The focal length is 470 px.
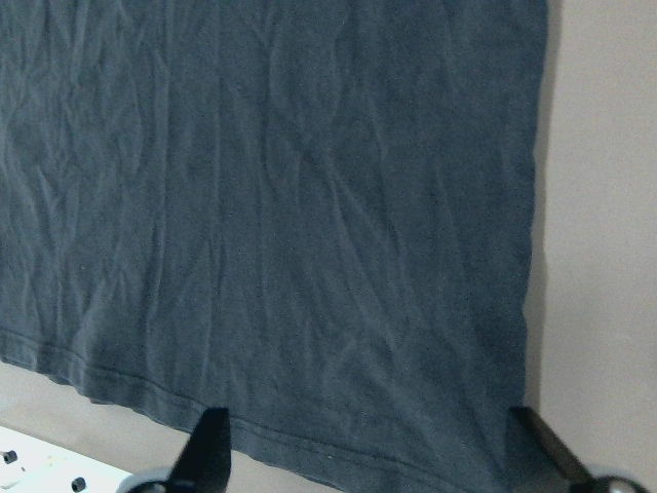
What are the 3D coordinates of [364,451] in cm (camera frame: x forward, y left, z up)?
(25.6, -1.9, -11.1)

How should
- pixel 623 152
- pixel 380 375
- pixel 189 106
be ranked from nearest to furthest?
pixel 623 152 < pixel 380 375 < pixel 189 106

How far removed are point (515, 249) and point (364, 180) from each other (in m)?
0.08

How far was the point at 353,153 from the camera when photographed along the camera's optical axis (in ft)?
0.77

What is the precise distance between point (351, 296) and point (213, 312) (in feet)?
0.30

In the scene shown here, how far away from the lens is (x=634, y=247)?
0.19 metres

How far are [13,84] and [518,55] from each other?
338 mm

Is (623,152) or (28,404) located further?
(28,404)

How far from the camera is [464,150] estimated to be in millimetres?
213

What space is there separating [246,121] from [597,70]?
0.17 metres

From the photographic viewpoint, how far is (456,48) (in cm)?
21.3

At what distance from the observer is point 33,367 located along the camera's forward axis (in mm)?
363

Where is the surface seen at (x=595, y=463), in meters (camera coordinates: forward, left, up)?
(0.211, -0.119, -0.098)

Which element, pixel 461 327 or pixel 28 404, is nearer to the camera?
pixel 461 327

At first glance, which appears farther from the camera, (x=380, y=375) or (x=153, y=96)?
(x=153, y=96)

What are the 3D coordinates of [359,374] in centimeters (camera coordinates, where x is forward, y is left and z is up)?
(25.0, -1.6, -6.8)

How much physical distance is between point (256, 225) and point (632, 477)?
0.703 ft

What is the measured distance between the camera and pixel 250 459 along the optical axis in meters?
0.30

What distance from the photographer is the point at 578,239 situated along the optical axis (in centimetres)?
20.1

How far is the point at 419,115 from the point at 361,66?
0.04m

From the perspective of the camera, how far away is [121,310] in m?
0.32

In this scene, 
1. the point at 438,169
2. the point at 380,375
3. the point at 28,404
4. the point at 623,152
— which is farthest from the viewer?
the point at 28,404

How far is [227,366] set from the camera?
288mm
